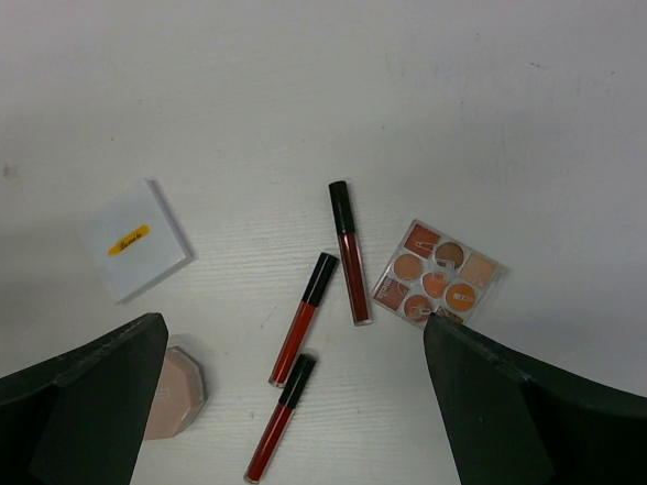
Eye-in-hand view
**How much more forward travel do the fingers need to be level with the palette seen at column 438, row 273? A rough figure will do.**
11 centimetres from the fingertips.

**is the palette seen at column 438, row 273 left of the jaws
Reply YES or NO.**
NO

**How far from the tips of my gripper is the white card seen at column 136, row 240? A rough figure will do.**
That's about 23 centimetres.

